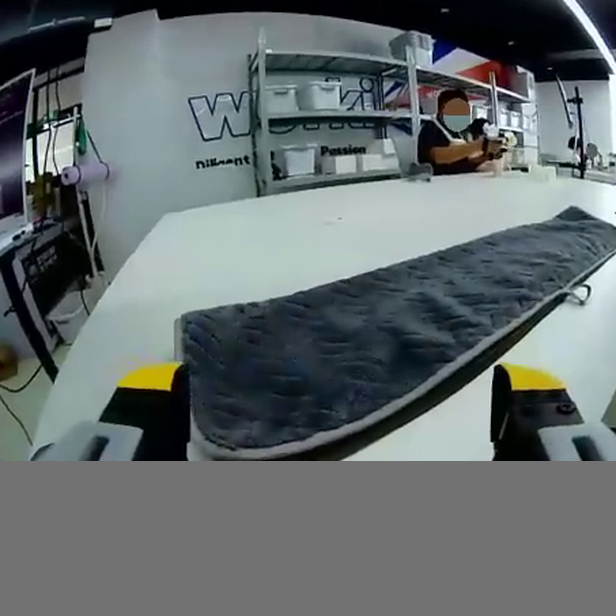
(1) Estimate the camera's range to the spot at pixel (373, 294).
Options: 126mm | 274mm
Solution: 274mm
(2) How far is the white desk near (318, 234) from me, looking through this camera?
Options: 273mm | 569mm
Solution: 569mm
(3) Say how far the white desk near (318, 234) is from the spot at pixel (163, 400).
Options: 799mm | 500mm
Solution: 500mm
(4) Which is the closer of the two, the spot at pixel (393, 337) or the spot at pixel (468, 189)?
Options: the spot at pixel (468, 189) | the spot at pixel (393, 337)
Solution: the spot at pixel (393, 337)
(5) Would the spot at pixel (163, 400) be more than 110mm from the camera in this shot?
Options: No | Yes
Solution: No
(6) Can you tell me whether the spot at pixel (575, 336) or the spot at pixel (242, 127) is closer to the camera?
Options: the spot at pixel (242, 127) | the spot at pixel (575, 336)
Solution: the spot at pixel (575, 336)
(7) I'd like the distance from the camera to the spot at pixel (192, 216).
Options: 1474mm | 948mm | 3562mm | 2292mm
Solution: 948mm
